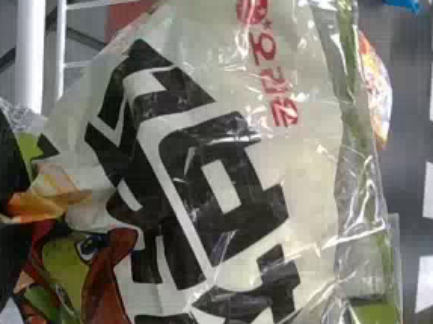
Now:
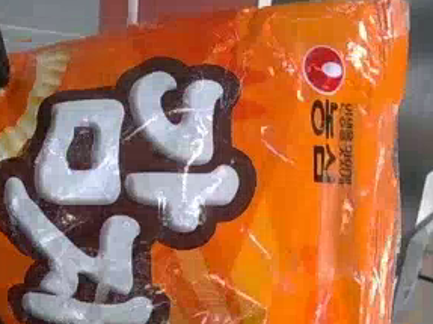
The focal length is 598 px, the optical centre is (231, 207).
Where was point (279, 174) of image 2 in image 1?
out of view
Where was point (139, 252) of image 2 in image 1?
out of view
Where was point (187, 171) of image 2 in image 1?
out of view
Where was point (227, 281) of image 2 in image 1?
out of view
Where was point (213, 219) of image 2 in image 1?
out of view
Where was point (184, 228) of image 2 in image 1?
out of view
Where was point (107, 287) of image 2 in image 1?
out of view
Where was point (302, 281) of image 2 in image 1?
out of view
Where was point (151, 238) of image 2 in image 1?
out of view
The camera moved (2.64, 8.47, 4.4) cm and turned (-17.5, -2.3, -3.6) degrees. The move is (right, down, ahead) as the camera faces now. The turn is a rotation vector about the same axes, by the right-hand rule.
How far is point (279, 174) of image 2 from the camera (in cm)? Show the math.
In image 1: out of view, so can't triangulate
Depth by eye: about 16.1 cm
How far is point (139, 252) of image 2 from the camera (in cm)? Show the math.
In image 1: out of view, so can't triangulate
Depth by eye: about 15.7 cm
